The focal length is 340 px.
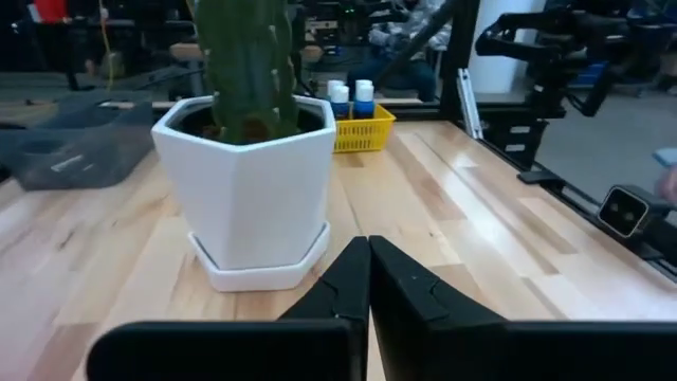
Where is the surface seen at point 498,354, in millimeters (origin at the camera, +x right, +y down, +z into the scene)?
(17, 18, 37)

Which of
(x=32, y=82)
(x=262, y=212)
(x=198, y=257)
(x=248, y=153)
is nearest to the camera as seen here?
(x=248, y=153)

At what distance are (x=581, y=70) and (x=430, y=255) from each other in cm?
61.5

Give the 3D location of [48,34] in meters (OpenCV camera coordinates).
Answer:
(-2.867, -1.563, 3.326)

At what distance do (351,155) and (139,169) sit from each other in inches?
12.60

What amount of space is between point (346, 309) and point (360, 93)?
1.697 ft

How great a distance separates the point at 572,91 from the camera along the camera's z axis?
73.7cm

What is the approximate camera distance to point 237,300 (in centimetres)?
28.5

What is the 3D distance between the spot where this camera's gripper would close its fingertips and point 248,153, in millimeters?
132

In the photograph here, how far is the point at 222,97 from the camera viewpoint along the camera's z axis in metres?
0.241

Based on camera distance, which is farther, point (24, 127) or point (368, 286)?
point (24, 127)

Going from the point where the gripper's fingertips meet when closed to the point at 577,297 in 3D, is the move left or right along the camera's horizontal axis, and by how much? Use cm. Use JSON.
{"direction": "right", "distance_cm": 19.7}

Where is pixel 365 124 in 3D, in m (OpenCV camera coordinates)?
(0.039, -0.109, 0.541)

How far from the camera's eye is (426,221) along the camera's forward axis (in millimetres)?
396

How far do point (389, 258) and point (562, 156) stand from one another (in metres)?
3.385

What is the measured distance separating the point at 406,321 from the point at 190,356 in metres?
0.044

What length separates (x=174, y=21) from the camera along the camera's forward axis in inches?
138.57

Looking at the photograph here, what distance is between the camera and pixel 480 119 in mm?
757

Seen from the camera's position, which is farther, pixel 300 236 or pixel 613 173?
pixel 613 173

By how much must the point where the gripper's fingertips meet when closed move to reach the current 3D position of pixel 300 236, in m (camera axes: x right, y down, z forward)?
(-0.042, 0.016, 0.170)

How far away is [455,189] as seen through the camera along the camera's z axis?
467 millimetres

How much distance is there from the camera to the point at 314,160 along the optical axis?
24.8 cm

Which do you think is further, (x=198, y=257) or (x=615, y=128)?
(x=615, y=128)

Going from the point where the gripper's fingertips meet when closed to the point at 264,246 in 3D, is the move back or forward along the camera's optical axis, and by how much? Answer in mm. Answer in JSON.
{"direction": "forward", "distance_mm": 162}

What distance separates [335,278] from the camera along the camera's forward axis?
0.243ft

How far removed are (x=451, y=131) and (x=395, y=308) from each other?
25.89 inches

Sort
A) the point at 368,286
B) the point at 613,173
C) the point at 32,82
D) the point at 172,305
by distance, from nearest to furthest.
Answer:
the point at 368,286 < the point at 172,305 < the point at 613,173 < the point at 32,82
